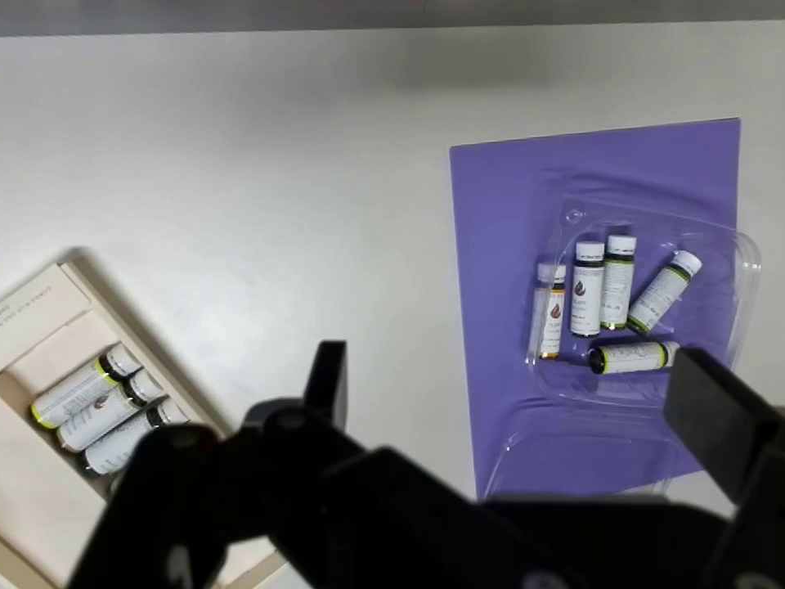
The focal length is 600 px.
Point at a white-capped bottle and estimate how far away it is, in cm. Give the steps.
Location: (106, 370)
Opposite edges: (35, 420), (131, 354)
Size in the image = √((131 − 35)² + (420 − 354)²) = 116 px
True size ≈ 7.7 cm
Depth = focal length × true size / size in the image = 600 × 7.7 / 116 = 39.8 cm
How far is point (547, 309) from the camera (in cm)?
48.7
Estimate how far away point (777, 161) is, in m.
0.529
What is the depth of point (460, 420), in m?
0.514
